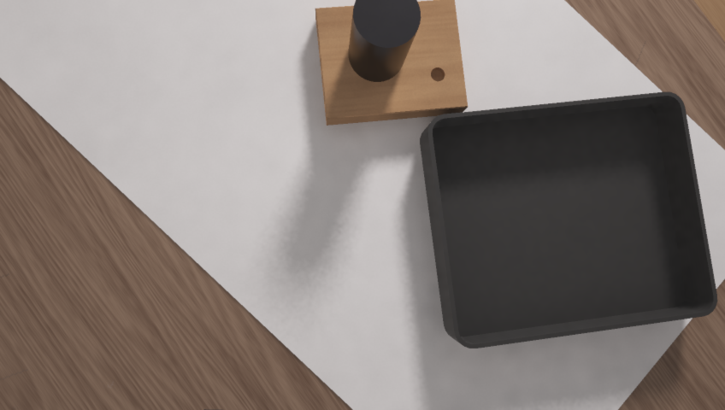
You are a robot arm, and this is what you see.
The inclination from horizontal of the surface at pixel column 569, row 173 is 0 deg.
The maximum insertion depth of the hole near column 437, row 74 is 4 mm.
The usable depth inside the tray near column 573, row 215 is 21 mm.
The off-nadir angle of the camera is 6 deg.
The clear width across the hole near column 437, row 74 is 8 mm.
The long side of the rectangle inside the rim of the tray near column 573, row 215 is 135 mm.
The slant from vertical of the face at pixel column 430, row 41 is 90 deg.
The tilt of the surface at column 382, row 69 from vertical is 0 deg.
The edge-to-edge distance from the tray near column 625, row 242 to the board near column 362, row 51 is 5 mm.
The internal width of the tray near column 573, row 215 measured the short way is 114 mm.
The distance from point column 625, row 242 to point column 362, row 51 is 179 mm.
